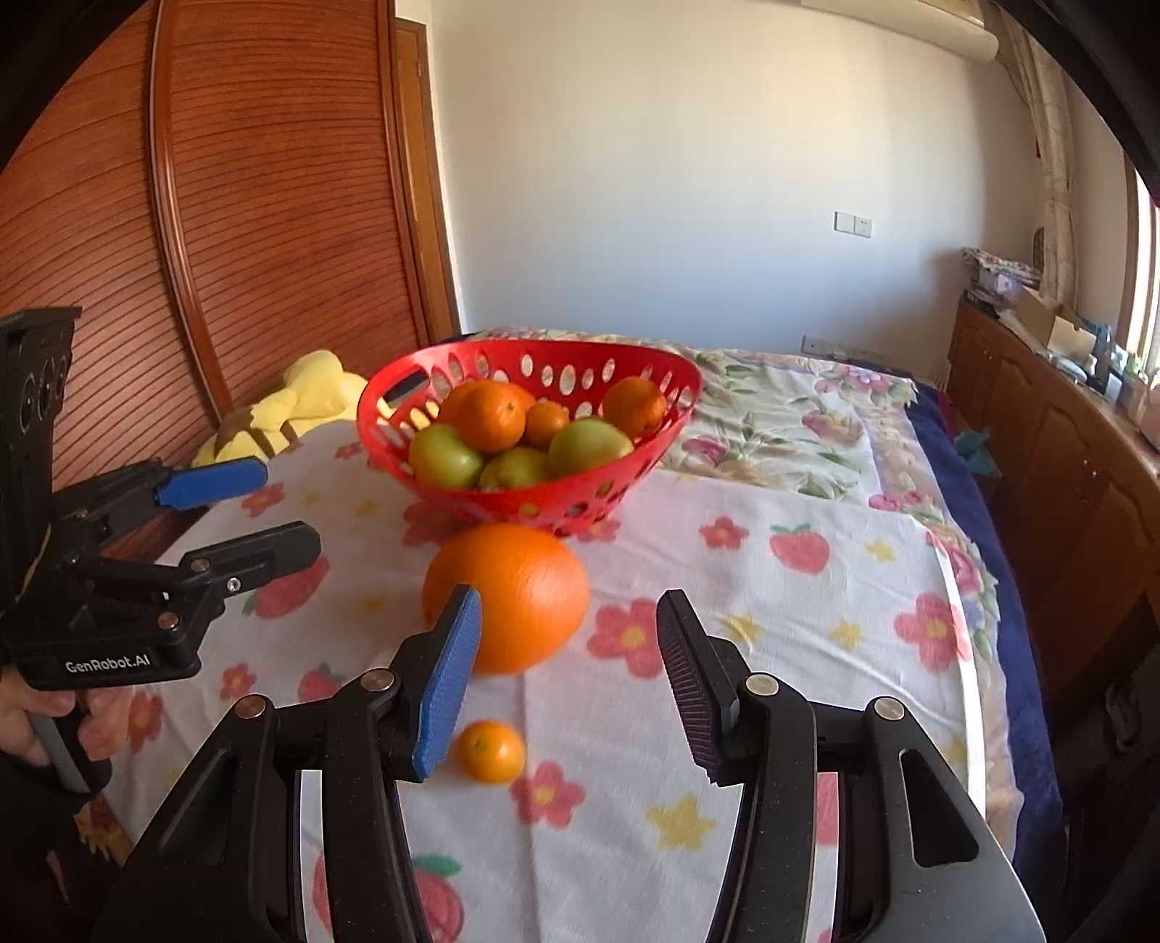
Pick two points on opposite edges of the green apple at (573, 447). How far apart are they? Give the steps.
Real size ≈ 4.9 cm
Edges: (548, 456), (621, 432)
Apparent size = √((621 - 548)² + (456 - 432)²) = 77 px
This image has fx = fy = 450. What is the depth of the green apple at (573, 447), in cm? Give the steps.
Depth = focal length × real size / apparent size = 450 × 4.9 / 77 = 28.6 cm
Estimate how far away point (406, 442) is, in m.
0.327
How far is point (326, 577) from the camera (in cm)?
29.6
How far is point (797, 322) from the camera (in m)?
1.739
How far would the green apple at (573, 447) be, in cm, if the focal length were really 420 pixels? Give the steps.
Depth = focal length × real size / apparent size = 420 × 4.9 / 77 = 26.7 cm
